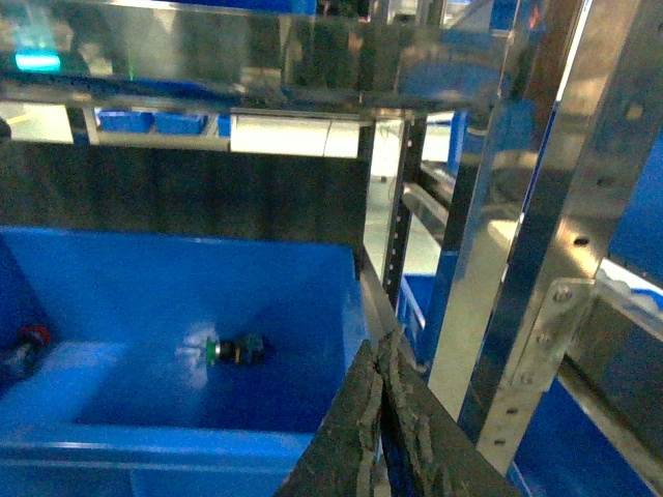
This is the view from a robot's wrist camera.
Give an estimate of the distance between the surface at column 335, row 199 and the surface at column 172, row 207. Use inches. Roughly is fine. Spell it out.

eight inches

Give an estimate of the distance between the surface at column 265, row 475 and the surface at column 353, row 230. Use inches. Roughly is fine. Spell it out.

fourteen inches

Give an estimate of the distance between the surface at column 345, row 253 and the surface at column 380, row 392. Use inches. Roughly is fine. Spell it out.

eighteen inches

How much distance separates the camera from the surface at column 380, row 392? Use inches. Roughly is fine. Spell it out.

three inches

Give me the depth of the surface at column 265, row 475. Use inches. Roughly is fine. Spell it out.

nine inches

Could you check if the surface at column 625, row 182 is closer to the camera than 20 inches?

yes

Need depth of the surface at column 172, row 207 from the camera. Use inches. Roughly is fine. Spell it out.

twenty-one inches

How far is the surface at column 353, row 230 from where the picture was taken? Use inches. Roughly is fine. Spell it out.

twenty-two inches

